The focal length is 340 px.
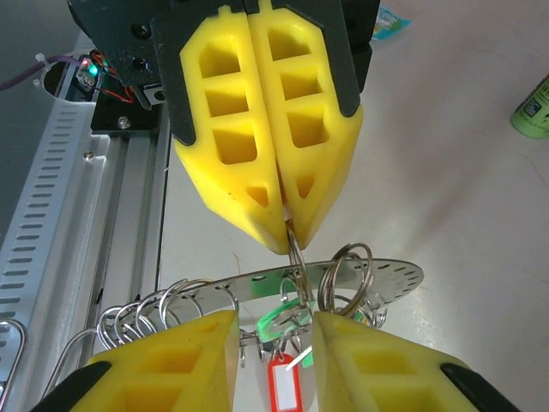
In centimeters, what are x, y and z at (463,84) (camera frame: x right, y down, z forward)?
(26.1, -16.6, 45.7)

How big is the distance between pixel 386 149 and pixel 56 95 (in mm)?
381

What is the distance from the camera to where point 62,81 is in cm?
39.6

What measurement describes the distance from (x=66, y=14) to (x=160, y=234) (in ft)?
1.26

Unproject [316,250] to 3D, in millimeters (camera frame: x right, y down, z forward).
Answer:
(39, 40, 306)

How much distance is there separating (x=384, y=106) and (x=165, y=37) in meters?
0.37

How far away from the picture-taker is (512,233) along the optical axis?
1.091ft

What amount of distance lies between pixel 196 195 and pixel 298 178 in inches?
9.92

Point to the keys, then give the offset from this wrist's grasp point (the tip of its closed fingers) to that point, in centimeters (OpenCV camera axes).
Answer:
[284,384], offset (0.7, 9.0, 13.8)

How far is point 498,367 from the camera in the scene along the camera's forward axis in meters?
0.26

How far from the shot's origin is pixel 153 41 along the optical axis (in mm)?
94

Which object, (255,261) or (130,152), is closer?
(255,261)

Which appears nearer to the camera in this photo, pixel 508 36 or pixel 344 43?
pixel 344 43

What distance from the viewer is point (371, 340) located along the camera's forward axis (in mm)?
73

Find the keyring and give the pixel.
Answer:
(367, 276)

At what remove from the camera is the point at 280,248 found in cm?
8.9

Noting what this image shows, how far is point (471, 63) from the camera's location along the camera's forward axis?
19.16 inches

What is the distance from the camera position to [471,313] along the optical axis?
0.934 ft
